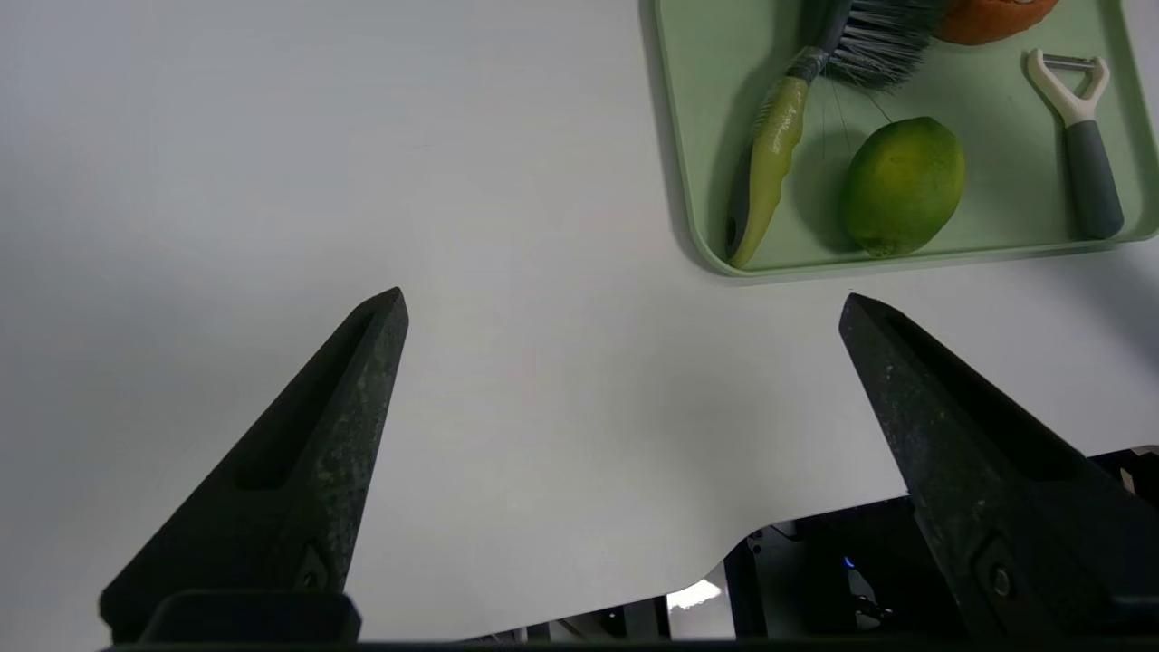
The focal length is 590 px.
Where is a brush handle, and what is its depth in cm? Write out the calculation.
Position in the image: (782, 110)
Edge pixels: (753, 253), (790, 75)
Size in pixels = √((790 − 753)² + (253 − 75)²) = 182 px
Actual size ≈ 10.9 cm
Distance from the camera = focal length × actual size / size in pixels = 590 × 10.9 / 182 = 35.3 cm
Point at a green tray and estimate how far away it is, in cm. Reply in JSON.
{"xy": [730, 42], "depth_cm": 37.0}
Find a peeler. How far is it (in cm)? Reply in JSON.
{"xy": [1092, 179], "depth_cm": 40.3}
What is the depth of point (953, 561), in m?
0.091
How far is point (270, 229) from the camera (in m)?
0.296
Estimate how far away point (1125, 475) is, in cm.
53.2
